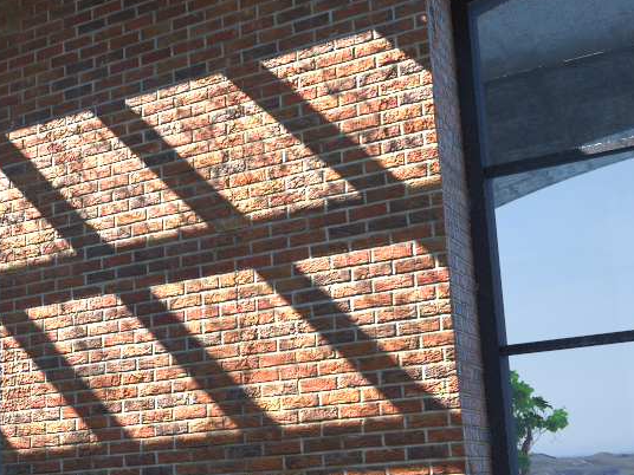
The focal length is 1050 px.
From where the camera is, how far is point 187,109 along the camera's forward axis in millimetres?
5116

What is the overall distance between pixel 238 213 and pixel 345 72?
2.59ft

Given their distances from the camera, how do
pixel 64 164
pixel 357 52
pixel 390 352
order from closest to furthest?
pixel 390 352
pixel 357 52
pixel 64 164

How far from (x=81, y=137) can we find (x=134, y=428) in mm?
1533

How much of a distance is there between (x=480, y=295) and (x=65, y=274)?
2.06m

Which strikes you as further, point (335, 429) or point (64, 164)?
point (64, 164)

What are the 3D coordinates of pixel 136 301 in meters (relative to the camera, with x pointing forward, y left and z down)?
(5.03, 0.87, 0.31)

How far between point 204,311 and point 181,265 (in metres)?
0.26

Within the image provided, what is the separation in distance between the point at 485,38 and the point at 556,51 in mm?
339

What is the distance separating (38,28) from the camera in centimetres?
562

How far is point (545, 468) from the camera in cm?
455

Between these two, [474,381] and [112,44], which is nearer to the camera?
[474,381]

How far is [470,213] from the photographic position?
4.85 metres

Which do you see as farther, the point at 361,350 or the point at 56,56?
the point at 56,56

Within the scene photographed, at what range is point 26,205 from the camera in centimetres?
543

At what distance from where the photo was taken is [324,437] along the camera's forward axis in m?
4.48

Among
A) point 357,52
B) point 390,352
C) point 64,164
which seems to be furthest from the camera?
point 64,164

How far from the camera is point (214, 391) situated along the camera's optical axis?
4.75m

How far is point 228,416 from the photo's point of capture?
4.70 metres

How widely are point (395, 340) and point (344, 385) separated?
0.97 ft

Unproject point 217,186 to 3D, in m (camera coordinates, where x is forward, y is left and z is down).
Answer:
(4.96, 0.47, -0.24)

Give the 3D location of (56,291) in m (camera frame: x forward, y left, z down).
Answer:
(5.25, 1.32, 0.27)

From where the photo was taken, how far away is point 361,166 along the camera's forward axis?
4674 millimetres
